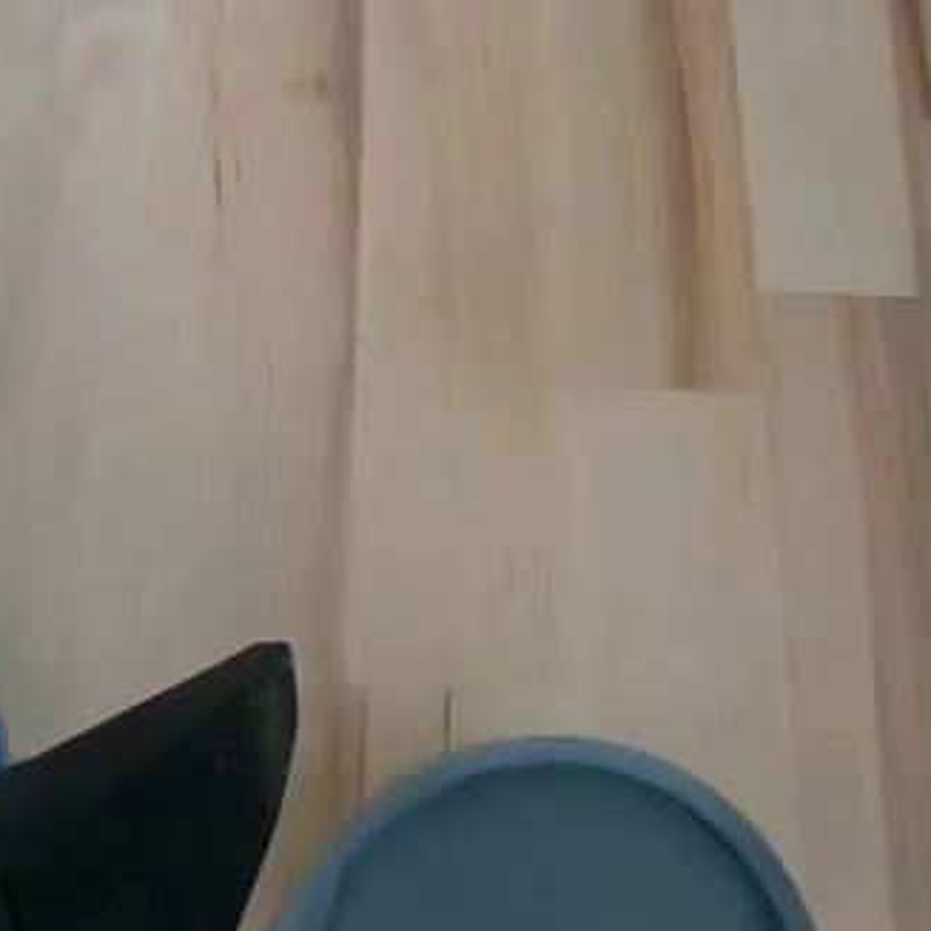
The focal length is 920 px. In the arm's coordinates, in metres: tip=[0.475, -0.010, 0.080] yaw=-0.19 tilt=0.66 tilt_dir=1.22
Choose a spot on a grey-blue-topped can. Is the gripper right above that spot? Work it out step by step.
Grey-blue-topped can: at (553, 884)
Going straight down, the gripper lands at: (552, 724)
Offset right in the picture ≈ -0.010 m
Offset up in the picture ≈ -0.024 m
Picture right, in the arm's axes = (cos(yaw), sin(yaw)) = (cos(-0.19), sin(-0.19)) = (0.982, -0.189)
Picture up, in the arm's axes = (-sin(yaw), cos(yaw)) = (0.189, 0.982)
Move = offset right * picture right + offset up * picture up = -0.010 * (0.982, -0.189) + (-0.024) * (0.189, 0.982) = (-0.014, -0.022) m
Goal = tip + move = (0.475, -0.010) + (-0.014, -0.022) = (0.461, -0.032) m
Length of the move = sqrt((-0.014)^2 + (-0.022)^2) = 0.026 m
Lined up (within 0.02 m)? 0.026 >= 0.02, so no
